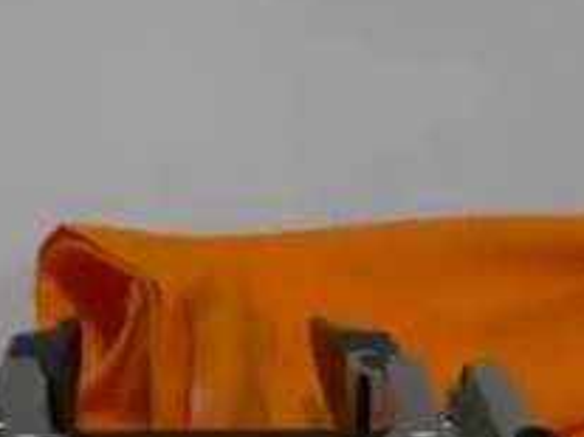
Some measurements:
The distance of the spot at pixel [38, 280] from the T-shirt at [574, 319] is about 0.173 m.
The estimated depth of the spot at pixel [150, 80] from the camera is 0.383 m.
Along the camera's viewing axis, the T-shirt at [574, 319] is 0.322 m out.
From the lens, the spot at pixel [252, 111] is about 0.385 m away.
